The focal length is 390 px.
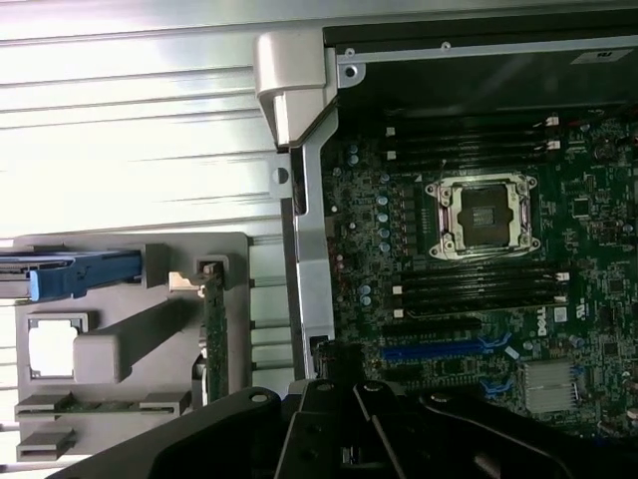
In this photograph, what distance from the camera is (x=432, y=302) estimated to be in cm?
35.0

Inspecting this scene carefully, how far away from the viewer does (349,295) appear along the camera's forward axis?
1.151 ft

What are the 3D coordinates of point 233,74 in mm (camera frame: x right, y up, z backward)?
(-78, 157, -362)

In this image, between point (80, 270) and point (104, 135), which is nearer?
point (80, 270)

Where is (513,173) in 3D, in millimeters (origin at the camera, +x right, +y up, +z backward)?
(175, 64, -348)

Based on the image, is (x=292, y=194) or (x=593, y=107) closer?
(x=292, y=194)

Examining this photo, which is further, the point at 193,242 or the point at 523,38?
the point at 193,242

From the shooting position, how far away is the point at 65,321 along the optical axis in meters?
0.348

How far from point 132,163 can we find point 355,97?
0.718 ft

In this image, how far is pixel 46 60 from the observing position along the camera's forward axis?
0.362 m

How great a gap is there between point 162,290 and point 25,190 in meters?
0.163

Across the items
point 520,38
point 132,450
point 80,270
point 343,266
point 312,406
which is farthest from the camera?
point 343,266

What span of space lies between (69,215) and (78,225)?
0.042ft

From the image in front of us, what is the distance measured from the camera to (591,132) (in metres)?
0.350

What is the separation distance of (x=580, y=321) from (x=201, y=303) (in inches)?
13.76

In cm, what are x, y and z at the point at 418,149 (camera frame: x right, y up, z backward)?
(8.8, 8.3, -34.3)

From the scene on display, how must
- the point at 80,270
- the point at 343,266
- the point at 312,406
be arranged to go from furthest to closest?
the point at 343,266 > the point at 80,270 > the point at 312,406

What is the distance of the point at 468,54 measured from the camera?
0.659 feet

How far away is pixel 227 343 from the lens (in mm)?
350

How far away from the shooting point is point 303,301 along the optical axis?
202 mm

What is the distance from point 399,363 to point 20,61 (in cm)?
44.9

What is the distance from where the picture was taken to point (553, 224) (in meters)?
0.352

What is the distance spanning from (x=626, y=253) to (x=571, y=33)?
24.0cm
